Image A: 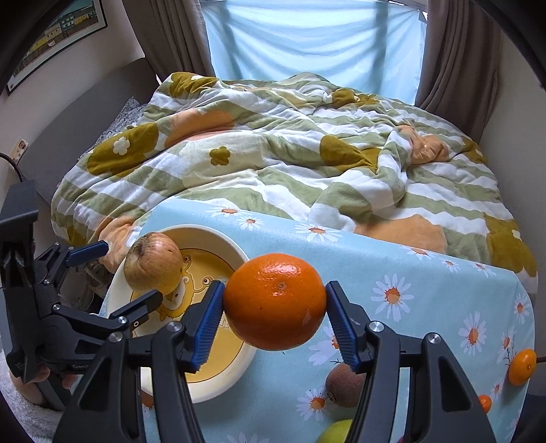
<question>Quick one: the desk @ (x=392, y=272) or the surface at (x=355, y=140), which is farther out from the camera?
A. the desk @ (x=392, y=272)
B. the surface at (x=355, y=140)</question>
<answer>B</answer>
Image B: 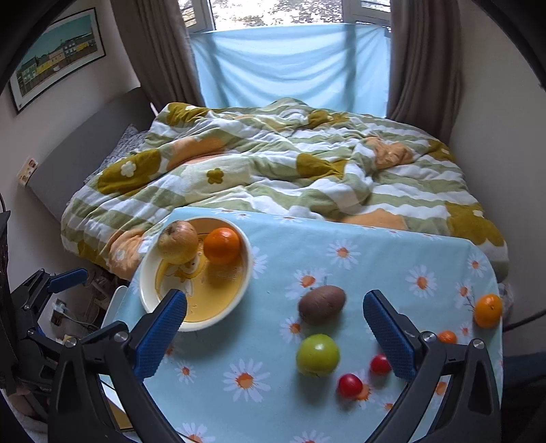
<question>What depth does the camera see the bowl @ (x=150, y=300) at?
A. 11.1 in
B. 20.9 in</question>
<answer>A</answer>
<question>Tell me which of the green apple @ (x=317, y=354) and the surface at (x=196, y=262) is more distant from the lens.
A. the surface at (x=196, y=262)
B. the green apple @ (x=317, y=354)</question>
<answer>A</answer>
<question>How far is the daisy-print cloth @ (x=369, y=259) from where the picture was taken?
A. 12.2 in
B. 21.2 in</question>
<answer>A</answer>
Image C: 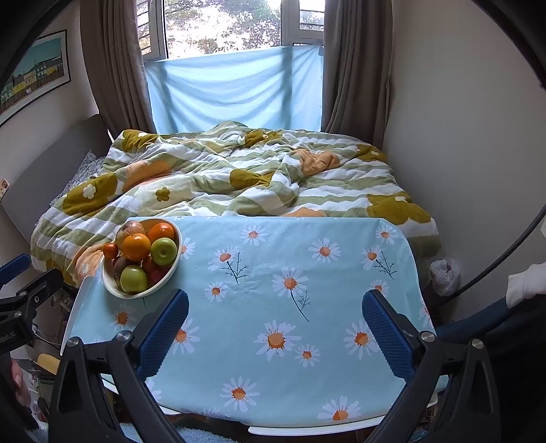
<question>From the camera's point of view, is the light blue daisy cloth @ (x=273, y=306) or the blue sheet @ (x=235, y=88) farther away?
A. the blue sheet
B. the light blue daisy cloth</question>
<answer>A</answer>
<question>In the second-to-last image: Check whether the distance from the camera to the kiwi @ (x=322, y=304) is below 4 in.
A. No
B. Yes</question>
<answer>A</answer>
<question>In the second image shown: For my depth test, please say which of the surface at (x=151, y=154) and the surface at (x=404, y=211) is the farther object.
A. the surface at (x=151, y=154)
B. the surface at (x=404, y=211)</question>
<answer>A</answer>
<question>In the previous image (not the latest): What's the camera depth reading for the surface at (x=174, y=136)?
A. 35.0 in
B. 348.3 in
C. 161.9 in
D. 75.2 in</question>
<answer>A</answer>
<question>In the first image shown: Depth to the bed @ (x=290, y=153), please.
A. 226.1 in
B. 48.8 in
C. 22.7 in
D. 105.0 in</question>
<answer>C</answer>
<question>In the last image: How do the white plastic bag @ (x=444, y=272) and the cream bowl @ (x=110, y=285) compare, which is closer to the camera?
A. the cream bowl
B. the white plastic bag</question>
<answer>A</answer>
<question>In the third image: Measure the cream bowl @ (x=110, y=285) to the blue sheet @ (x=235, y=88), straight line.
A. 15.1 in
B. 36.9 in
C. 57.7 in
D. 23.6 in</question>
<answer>C</answer>
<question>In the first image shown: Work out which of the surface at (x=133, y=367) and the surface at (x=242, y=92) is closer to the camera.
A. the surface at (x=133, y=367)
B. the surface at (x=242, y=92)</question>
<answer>A</answer>
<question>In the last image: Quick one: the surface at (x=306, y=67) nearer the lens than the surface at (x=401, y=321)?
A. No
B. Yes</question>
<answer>A</answer>
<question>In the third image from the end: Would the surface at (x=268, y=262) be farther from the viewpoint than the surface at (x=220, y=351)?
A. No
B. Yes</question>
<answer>A</answer>
